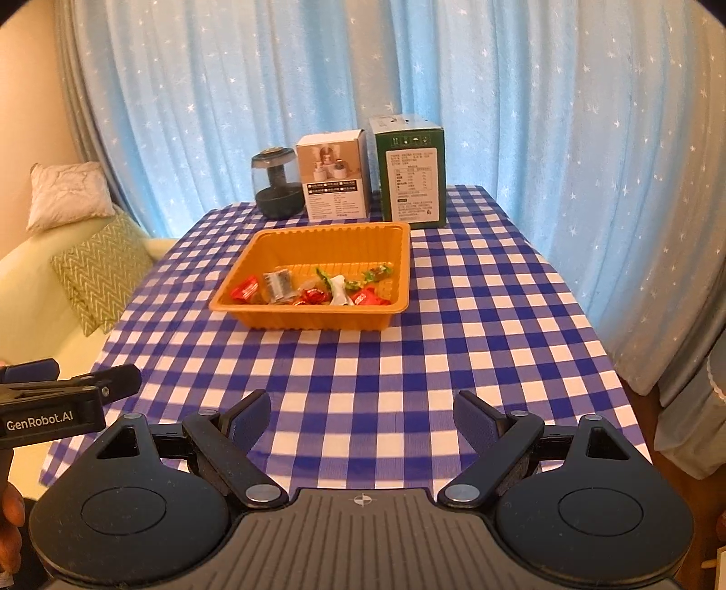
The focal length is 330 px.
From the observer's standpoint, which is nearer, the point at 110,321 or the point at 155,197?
the point at 110,321

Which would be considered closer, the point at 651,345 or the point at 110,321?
the point at 651,345

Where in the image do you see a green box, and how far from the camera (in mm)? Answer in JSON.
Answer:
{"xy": [408, 172], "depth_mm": 592}

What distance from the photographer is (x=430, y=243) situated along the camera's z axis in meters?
0.618

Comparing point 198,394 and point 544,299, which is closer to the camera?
point 198,394

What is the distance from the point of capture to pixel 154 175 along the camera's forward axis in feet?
3.906

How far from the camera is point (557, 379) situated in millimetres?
359

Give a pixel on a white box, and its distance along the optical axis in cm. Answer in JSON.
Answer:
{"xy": [333, 174], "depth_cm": 68.2}

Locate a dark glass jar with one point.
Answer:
(277, 183)

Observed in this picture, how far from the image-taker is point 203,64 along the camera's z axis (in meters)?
0.814

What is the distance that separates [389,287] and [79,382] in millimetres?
450

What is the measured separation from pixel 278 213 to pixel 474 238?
0.457m

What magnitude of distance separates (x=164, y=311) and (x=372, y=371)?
0.414 metres

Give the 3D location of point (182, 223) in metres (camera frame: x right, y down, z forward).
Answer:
(-0.817, -0.412, 1.348)

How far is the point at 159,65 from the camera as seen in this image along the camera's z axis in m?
0.849

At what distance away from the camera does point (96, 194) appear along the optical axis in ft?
3.590

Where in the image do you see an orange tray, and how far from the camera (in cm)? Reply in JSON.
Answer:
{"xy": [317, 320], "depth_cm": 45.3}

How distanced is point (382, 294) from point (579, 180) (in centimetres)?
70.8

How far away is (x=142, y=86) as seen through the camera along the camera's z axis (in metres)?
0.914

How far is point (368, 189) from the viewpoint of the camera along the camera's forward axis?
0.740 m

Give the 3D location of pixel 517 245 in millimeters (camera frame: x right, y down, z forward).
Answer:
(292, -131, 584)
